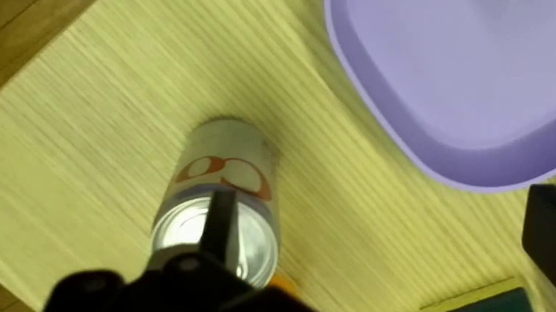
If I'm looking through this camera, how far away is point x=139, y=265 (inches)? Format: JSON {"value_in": 13.9}
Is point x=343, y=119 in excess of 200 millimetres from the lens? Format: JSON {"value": true}
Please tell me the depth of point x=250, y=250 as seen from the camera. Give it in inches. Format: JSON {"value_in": 9.0}
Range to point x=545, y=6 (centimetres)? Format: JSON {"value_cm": 29.1}
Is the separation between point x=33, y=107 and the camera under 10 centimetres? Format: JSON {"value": false}
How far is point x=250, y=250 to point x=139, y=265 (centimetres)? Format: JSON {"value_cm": 15.2}
